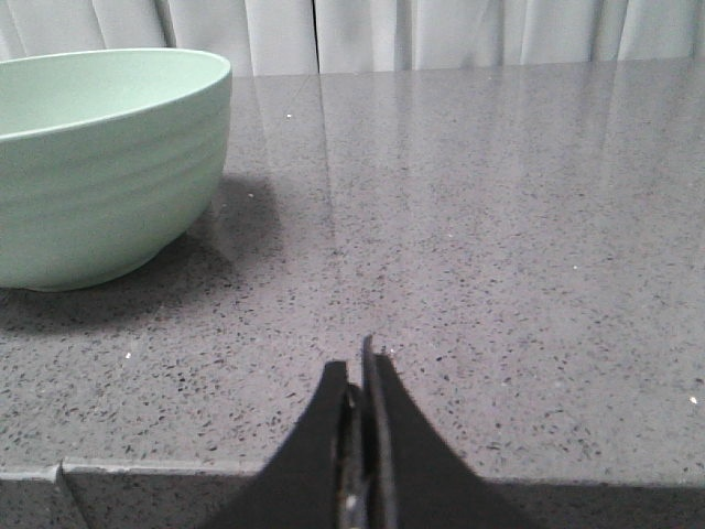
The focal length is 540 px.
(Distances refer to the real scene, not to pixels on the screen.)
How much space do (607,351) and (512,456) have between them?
7.1 cm

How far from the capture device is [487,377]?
0.705 ft

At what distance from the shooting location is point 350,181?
40.0 cm

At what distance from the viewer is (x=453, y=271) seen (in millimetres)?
284

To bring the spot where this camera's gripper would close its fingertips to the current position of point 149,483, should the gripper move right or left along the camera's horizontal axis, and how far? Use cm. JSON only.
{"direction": "left", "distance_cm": 7.1}

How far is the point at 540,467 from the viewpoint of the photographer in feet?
0.585

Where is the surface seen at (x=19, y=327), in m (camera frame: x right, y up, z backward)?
(-0.158, -0.036, -0.262)

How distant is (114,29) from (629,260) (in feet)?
2.301

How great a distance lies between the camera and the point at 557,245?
30.1 cm

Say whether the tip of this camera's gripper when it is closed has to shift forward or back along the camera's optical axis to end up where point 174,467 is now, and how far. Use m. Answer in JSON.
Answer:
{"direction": "forward", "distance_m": 0.070}

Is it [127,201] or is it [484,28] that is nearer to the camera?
[127,201]

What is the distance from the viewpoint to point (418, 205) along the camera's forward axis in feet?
1.168

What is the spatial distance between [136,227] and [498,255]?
18.5 centimetres

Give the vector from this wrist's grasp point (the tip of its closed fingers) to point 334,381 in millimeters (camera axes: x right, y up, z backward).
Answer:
(-6, 8, 16)

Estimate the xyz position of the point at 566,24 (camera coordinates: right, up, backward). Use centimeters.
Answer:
(27.4, 28.6, -68.9)

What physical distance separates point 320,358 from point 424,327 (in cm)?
5.0

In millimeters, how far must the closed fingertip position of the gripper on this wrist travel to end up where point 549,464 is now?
96

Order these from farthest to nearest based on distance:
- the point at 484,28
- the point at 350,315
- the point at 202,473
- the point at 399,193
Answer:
the point at 484,28 > the point at 399,193 > the point at 350,315 > the point at 202,473

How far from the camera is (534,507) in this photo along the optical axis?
0.177 meters

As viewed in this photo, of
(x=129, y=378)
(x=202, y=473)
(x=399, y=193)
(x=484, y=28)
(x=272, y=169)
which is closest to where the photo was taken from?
(x=202, y=473)

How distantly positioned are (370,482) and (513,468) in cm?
10.2

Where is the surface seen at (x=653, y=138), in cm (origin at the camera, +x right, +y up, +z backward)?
(24.6, 9.2, -44.3)

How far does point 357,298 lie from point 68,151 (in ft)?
0.459

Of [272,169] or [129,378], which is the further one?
[272,169]

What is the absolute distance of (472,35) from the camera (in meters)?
0.703

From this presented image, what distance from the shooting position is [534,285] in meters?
0.268
